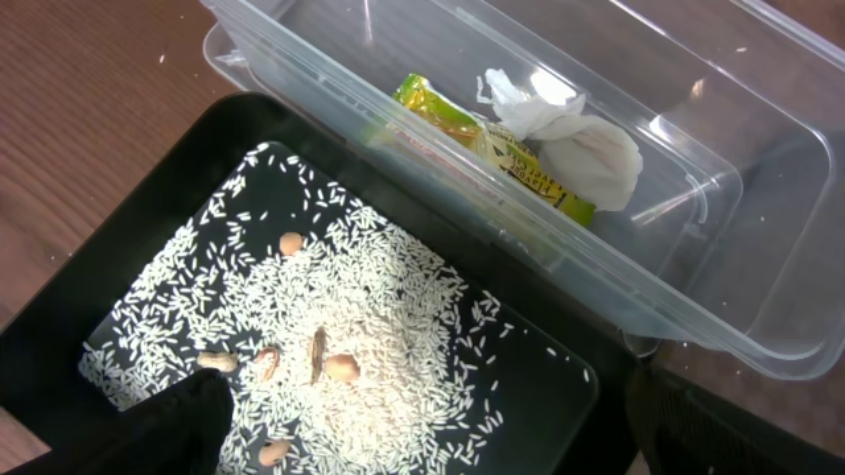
Query: Give the distance from the end effector fingertips to the black tray at (48,397).
Result: approximately 22.1 centimeters
